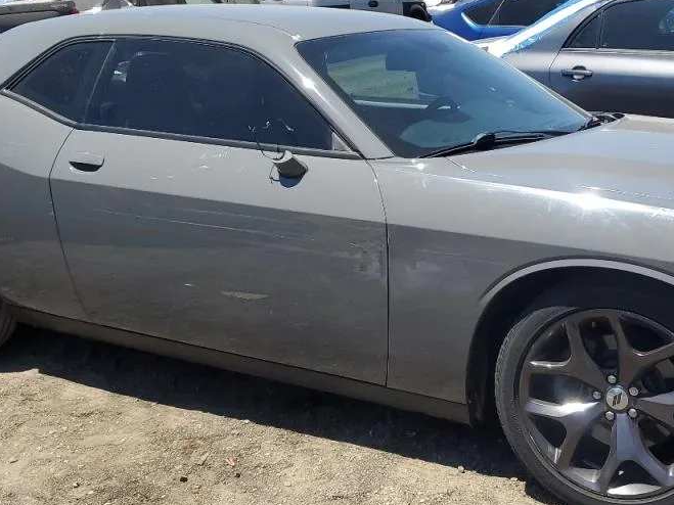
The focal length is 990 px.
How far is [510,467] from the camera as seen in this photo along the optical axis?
11.1 feet

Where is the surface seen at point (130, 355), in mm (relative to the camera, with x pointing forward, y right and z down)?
(4619, -940, 470)

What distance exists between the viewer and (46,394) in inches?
167

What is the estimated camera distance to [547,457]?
10.0 feet

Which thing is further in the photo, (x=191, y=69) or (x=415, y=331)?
(x=191, y=69)

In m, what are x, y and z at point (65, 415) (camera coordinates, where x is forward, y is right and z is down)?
(4.03, -1.07, 0.65)

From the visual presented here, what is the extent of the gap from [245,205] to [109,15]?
4.34ft

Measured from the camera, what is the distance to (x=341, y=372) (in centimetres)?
342

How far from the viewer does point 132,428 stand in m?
3.88

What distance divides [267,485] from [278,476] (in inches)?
2.4

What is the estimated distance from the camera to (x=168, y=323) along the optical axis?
12.4 feet

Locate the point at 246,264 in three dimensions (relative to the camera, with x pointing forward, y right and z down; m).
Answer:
(3.47, -0.31, 0.04)

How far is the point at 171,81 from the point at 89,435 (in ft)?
4.55

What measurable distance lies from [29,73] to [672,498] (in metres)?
3.03

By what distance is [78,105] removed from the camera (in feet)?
13.2

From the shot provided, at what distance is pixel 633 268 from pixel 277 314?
1.25 meters

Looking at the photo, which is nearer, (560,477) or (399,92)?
(560,477)

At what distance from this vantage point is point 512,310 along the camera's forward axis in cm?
312

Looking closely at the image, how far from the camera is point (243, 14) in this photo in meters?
3.96

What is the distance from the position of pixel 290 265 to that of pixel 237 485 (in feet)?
2.52
